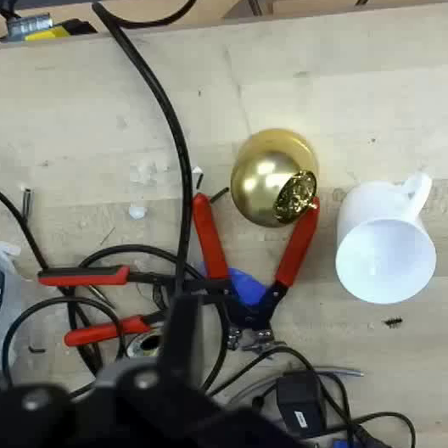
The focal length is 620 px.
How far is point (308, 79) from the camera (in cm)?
48.3
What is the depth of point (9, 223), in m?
0.564
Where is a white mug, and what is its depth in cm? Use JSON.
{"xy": [385, 253], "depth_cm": 45.8}
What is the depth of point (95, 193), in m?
0.544
